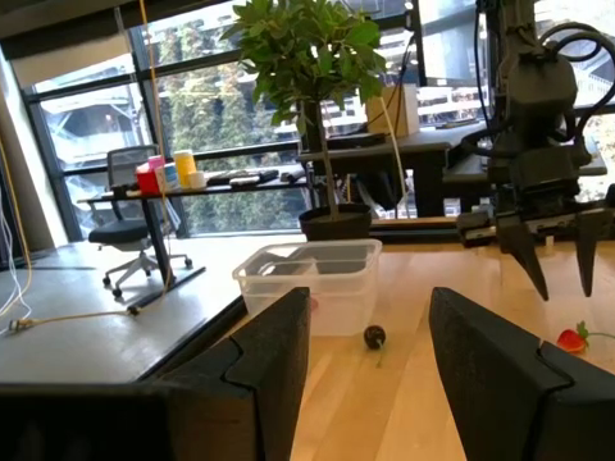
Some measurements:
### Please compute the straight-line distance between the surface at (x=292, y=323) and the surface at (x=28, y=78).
15.7 feet.

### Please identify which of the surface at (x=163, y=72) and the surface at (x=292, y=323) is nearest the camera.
The surface at (x=292, y=323).

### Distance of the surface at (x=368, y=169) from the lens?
3.8 feet.

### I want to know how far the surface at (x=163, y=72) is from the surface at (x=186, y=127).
1.6 feet.

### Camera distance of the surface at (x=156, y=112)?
11.7 feet.

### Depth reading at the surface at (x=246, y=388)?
0.2 feet.

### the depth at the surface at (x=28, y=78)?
12.8 feet.

